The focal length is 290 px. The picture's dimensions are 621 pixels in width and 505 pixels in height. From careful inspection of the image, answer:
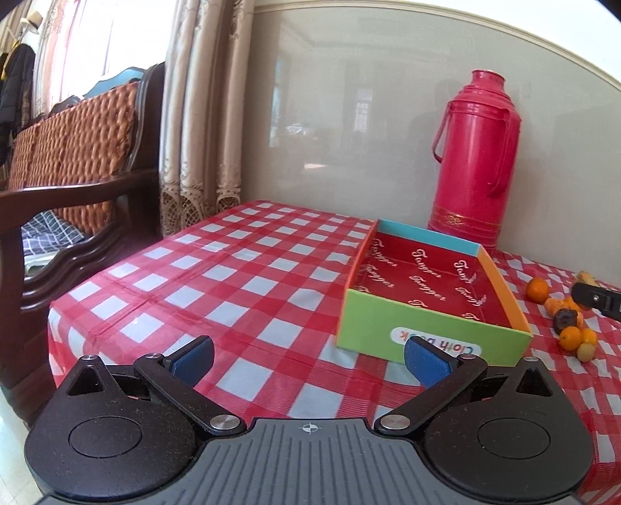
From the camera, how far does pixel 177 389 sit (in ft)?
0.234

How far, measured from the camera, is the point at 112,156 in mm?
623

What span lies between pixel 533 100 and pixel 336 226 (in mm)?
557

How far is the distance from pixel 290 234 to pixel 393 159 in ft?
1.008

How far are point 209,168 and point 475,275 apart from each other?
604mm

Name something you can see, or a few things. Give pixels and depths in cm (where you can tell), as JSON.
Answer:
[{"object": "red thermos", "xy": [471, 155], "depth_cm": 40.9}, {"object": "dark fruit", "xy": [564, 321]}, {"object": "box", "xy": [431, 311]}, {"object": "curtain", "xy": [198, 117], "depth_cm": 55.2}, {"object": "wooden chair", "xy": [74, 163], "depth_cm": 69.9}]

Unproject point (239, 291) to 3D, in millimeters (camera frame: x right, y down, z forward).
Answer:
(-76, 24, 306)

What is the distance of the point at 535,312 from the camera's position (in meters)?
0.321

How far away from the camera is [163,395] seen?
6.9cm

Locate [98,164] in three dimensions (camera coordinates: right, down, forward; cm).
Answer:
(-62.0, -30.6, 64.4)

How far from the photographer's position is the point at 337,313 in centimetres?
28.8

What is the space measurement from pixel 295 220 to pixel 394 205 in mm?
235

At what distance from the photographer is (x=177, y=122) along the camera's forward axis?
55.7 cm

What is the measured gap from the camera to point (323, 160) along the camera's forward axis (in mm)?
648

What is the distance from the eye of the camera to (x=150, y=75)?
1.849ft

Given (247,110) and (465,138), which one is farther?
(247,110)

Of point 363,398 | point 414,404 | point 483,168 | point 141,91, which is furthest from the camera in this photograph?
point 141,91

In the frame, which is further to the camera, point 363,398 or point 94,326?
point 94,326
